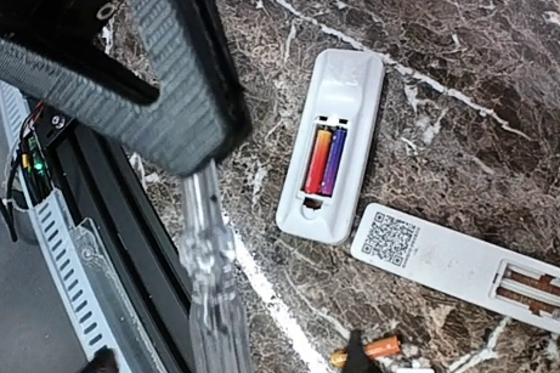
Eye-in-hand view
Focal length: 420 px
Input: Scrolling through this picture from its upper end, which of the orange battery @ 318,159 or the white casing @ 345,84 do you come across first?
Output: the white casing
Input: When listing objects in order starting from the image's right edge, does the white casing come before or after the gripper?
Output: before
